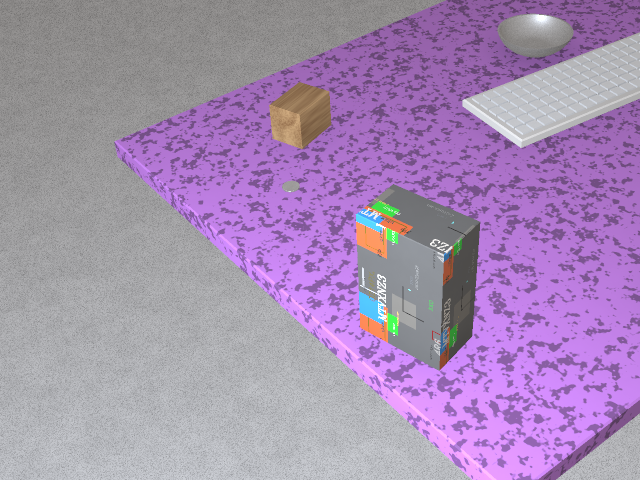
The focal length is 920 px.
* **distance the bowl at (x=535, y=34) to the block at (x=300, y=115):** 18.4 inches
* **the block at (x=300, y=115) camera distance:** 48.8 inches
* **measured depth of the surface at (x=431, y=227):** 34.6 inches
